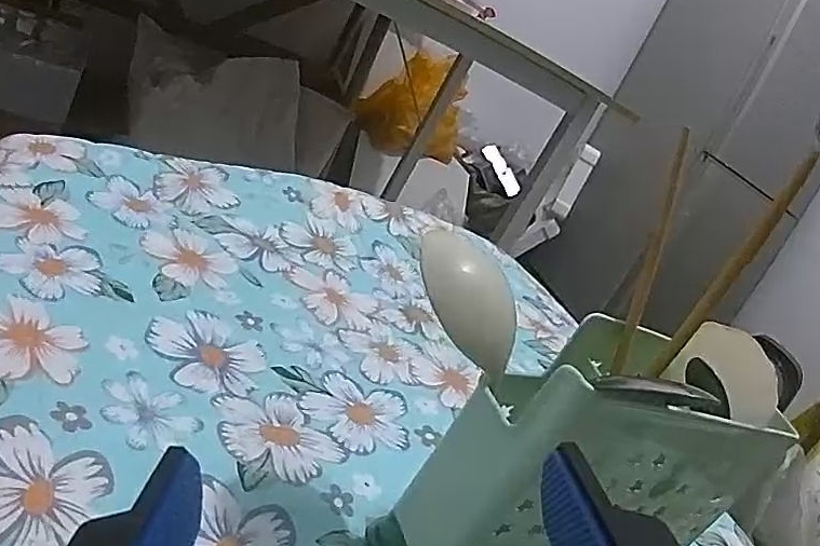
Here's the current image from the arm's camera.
Operator: What depth would a depth sensor at the camera report for the grey fridge seen at x=749, y=94?
Robot: ~1.756 meters
Operator: Estimate the physical length of the white spoon seen at x=468, y=288 from the picture.
Robot: ~0.059 meters
Operator: As seen in the photo, which lies farther from the camera: the white spoon seen at x=468, y=288 or the floral tablecloth seen at x=111, y=364?
Robot: the floral tablecloth
